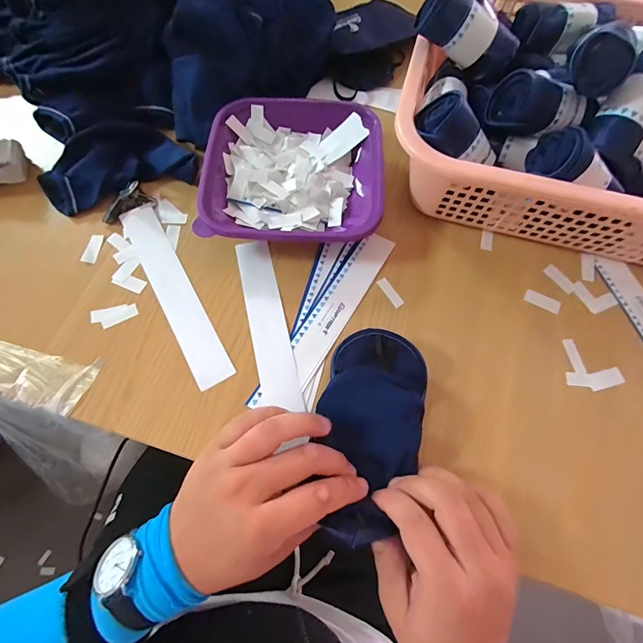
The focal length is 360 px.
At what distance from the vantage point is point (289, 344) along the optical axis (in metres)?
0.34

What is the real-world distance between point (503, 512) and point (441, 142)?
0.977ft

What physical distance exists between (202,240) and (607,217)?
1.257 ft

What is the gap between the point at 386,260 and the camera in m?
0.37

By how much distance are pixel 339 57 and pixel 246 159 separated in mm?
199

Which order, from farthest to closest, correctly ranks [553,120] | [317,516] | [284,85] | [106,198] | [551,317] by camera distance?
[284,85], [106,198], [551,317], [553,120], [317,516]

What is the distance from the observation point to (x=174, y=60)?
1.297 ft

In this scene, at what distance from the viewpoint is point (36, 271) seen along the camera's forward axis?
1.220ft

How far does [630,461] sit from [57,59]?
696 millimetres

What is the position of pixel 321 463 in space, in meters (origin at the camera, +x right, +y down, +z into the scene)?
(0.000, 0.103, 0.258)

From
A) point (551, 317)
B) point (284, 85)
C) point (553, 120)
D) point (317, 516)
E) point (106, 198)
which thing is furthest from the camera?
point (284, 85)

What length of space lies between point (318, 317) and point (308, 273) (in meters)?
0.05

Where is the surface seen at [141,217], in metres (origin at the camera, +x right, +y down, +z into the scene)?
(-0.197, -0.113, 0.389)

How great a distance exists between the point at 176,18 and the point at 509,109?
1.145 feet

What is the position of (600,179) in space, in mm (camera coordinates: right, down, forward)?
(231, -118, 296)

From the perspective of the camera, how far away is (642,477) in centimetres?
30.6

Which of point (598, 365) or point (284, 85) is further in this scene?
point (284, 85)

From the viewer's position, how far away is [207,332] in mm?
343

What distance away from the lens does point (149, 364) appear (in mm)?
333

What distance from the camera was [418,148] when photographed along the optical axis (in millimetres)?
318

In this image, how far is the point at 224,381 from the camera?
1.068 feet

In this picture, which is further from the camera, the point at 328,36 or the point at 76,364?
the point at 328,36

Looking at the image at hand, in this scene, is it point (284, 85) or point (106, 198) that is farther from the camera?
point (284, 85)
